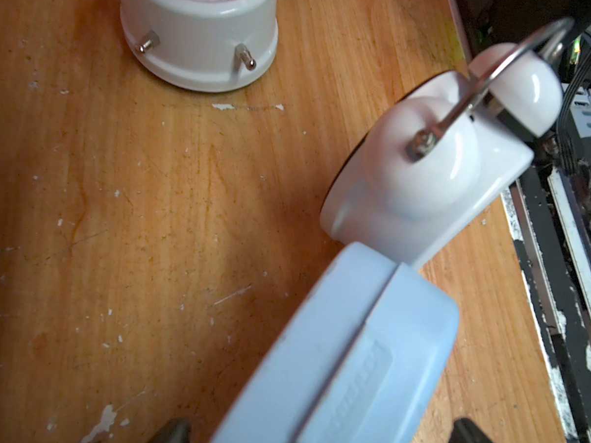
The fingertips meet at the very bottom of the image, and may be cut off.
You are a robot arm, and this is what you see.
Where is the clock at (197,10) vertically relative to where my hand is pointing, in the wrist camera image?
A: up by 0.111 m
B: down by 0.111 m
A
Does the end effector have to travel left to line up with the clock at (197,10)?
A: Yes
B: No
A
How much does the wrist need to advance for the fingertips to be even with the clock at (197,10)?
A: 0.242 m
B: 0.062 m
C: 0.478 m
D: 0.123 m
D
